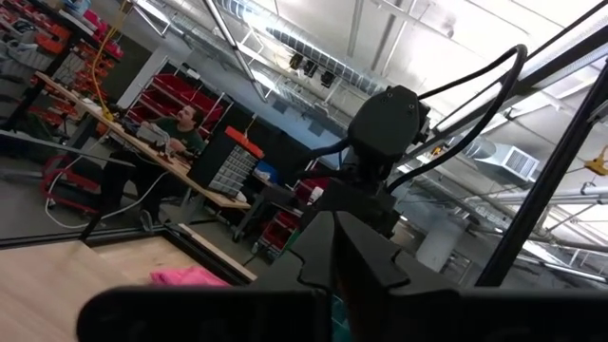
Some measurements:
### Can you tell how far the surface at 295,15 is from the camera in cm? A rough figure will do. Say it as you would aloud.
Three hundred eighty-nine centimetres

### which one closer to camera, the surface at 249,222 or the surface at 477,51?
The surface at 477,51

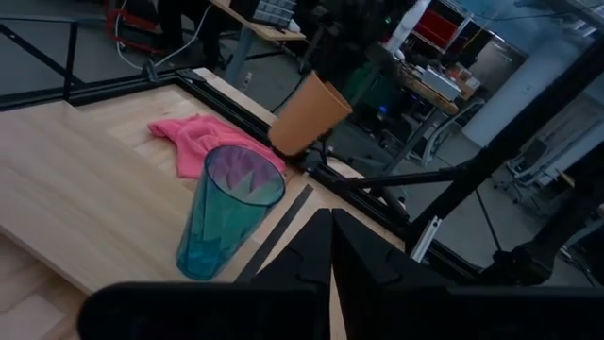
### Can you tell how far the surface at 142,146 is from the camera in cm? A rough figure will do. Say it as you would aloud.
Fifty-seven centimetres

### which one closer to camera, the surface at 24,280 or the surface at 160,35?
The surface at 24,280

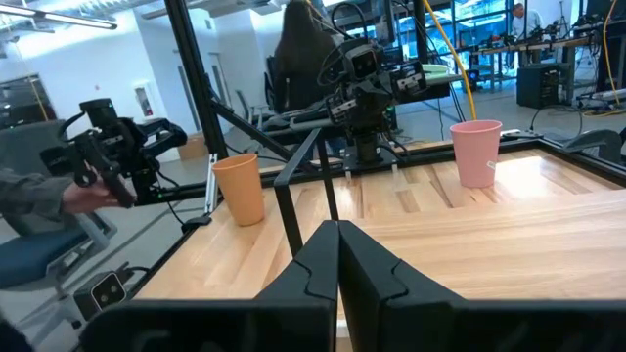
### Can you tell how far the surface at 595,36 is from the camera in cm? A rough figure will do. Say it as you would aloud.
Three hundred sixty-six centimetres

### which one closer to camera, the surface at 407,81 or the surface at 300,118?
The surface at 407,81

